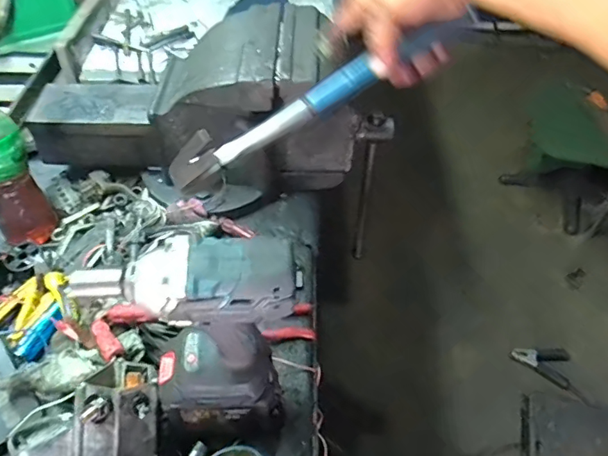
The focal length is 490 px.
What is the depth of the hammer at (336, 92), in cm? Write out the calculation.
Edge pixels: (177, 189), (466, 14)
Physical size across the line of sight ≈ 32.3 cm
Apparent size = √((466 − 177)² + (189 − 14)²) = 338 px
Depth = focal length × physical size / apparent size = 490 × 32.3 / 338 = 46.8 cm
